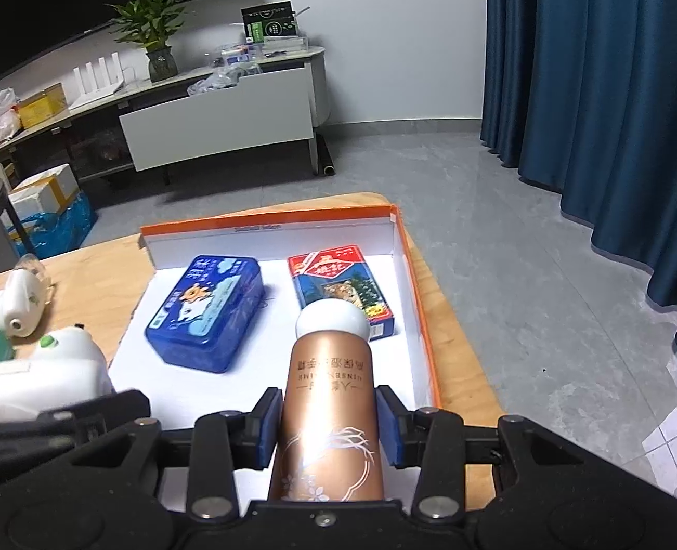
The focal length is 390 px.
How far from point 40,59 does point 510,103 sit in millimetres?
1974

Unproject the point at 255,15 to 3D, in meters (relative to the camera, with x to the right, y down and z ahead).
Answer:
(-0.301, -0.978, 1.190)

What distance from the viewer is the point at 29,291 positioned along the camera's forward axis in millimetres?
283

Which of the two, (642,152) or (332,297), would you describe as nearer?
(332,297)

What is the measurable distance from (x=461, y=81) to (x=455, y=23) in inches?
10.78

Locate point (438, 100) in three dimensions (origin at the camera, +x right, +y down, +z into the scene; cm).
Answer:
(44.2, -78.0, 156.0)

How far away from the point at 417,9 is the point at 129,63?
118.6 cm

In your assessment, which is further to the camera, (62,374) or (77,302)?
(77,302)

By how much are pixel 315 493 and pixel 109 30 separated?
1.759m

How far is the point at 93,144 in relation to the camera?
46.24 inches

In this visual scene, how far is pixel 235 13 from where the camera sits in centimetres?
124.0

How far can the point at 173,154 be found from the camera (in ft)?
3.698

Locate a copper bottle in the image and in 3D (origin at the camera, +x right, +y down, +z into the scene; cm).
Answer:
[331, 419], at (-0.2, 4.4, 11.4)

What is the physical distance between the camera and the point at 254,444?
91mm

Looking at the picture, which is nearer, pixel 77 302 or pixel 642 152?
pixel 77 302

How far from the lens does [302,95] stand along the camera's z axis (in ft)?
3.526

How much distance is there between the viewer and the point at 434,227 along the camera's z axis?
1.070m

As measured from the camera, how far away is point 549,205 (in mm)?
1144
